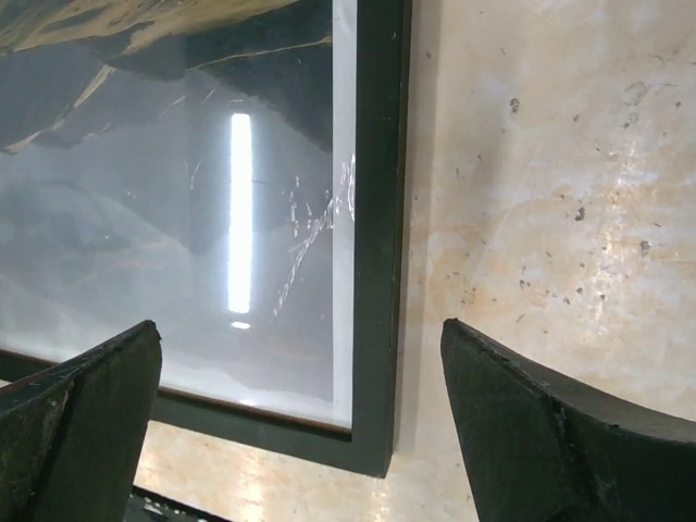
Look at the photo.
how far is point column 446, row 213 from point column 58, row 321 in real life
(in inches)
Best guess: 11.1 inches.
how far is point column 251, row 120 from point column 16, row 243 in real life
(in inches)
Best guess: 8.3 inches.
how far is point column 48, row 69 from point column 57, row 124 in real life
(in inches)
Best guess: 1.3 inches.
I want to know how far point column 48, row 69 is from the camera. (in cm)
Its depth is about 27.3 centimetres.
